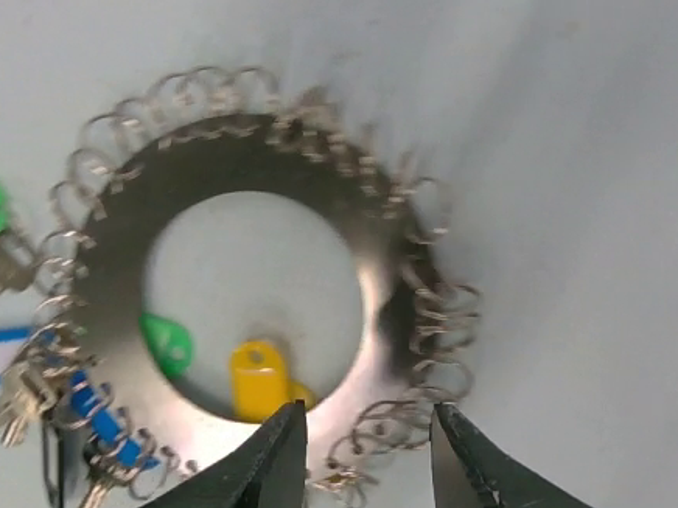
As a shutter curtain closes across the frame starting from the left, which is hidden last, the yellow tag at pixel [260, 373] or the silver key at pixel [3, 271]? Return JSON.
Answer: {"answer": "the yellow tag"}
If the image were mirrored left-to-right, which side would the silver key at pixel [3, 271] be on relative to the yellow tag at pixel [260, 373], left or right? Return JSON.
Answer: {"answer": "right"}
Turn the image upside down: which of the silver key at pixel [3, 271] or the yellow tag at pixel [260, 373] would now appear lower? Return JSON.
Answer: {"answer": "the silver key"}
